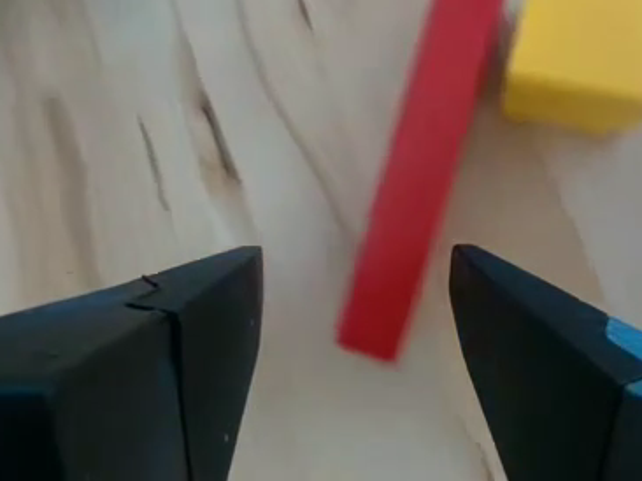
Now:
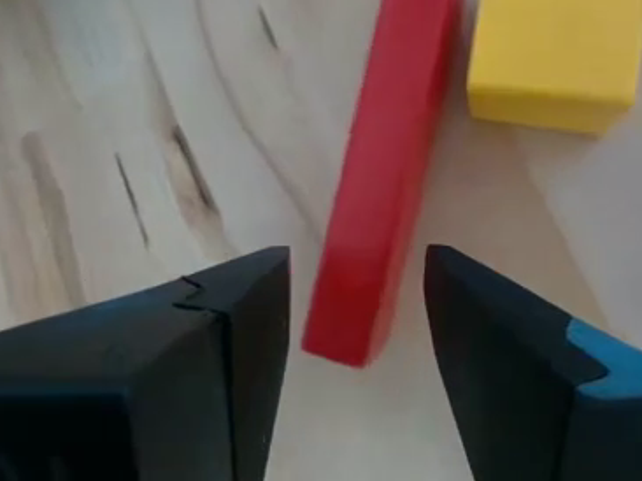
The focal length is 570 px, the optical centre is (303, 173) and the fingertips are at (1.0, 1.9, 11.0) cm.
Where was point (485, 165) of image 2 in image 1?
[508, 161]
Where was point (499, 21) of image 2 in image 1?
[543, 21]
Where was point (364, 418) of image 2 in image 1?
[386, 407]
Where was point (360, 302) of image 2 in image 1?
[396, 295]
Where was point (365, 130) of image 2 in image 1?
[411, 127]
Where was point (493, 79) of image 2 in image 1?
[534, 73]
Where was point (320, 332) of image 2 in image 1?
[352, 324]
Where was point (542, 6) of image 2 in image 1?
[586, 8]
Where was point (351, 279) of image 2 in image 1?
[388, 272]
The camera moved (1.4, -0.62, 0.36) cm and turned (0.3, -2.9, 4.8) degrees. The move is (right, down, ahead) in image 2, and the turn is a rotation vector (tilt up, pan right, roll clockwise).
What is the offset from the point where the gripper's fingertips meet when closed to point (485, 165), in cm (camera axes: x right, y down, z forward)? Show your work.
In image 1: (508, 161)
Lens distortion: small
Corrected for the turn = (508, 161) rotated by (-0.3, 2.9, -4.8) degrees = (539, 145)
Disparity in x = 539 − 485 = 54 px
Pixels from centre = 539 − 303 = 236 px
Depth = (focal length × move right − pixels from centre × move ahead) / disparity = (570 × 1.4 − 236 × 0.36) / 54 = (798 − 84.96) / 54 = 713.04 / 54 = 13.2 cm
Right of the camera = (x − centre x) × depth / focal length = (485 − 303) × 13.2 / 570 = 4.2 cm
Down from the camera = (y − centre y) × depth / focal length = (165 − 173) × 13.2 / 570 = -0.2 cm
From the fingertips = (right, down, depth) − fingertips = (4.2, -0.2, 13.2) − (1.0, 1.9, 11.0) = (3.2, -2.1, 2.2) cm
Would the fingertips close on that exact spot? no
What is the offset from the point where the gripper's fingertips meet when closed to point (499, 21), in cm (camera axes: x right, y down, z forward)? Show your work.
In image 1: (543, 21)
Lens distortion: small
Corrected for the turn = (543, 21) rotated by (-0.3, 2.9, -4.8) degrees = (563, 0)
Disparity in x = 563 − 499 = 64 px
Pixels from centre = 563 − 303 = 260 px
Depth = (focal length × move right − pixels from centre × move ahead) / disparity = (570 × 1.4 − 260 × 0.36) / 64 = (798 − 93.6) / 64 = 704.4 / 64 = 11.0 cm
Right of the camera = (x − centre x) × depth / focal length = (499 − 303) × 11.0 / 570 = 3.8 cm
Down from the camera = (y − centre y) × depth / focal length = (21 − 173) × 11.0 / 570 = -2.9 cm
From the fingertips = (right, down, depth) − fingertips = (3.8, -2.9, 11.0) − (1.0, 1.9, 11.0) = (2.8, -4.8, 0.0) cm
Would the fingertips close on that exact spot? no
